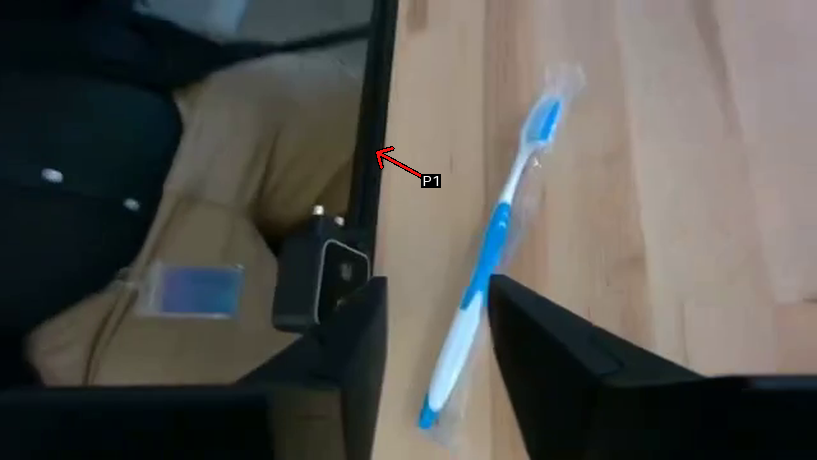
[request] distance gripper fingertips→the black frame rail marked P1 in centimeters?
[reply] 17.0
